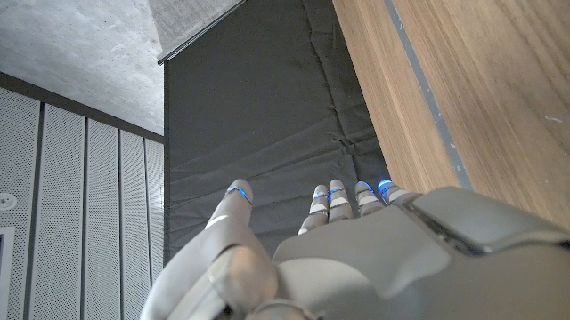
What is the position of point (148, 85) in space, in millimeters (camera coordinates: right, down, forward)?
(-916, -516, 1313)

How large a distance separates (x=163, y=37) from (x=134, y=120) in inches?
34.89

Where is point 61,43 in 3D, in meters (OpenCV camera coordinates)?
(-1.098, -0.570, 0.964)

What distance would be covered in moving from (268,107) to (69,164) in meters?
1.376

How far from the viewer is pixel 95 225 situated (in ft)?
4.151

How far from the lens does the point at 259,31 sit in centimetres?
82.8

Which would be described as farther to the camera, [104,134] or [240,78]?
[104,134]

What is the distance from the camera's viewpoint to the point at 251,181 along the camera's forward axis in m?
0.715

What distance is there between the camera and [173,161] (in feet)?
2.954

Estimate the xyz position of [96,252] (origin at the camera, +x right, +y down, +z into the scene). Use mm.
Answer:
(-1182, 477, 1232)

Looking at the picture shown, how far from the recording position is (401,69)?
27.7cm

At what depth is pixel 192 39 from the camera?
102.0 centimetres

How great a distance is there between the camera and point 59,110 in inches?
48.34

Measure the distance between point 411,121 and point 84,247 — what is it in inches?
67.91

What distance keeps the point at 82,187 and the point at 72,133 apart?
0.327 m

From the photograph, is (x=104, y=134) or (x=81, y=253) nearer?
(x=81, y=253)

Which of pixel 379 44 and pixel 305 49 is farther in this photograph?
pixel 305 49

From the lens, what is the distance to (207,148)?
0.831 m

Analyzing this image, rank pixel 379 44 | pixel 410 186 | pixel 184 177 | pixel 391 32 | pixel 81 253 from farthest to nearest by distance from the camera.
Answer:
pixel 81 253 > pixel 184 177 > pixel 410 186 > pixel 379 44 > pixel 391 32

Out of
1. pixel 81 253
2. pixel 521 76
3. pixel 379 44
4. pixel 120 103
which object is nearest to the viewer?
pixel 521 76

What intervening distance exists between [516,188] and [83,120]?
1984mm

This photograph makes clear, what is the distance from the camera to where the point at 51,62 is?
41.03 inches

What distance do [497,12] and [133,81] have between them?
5.371ft
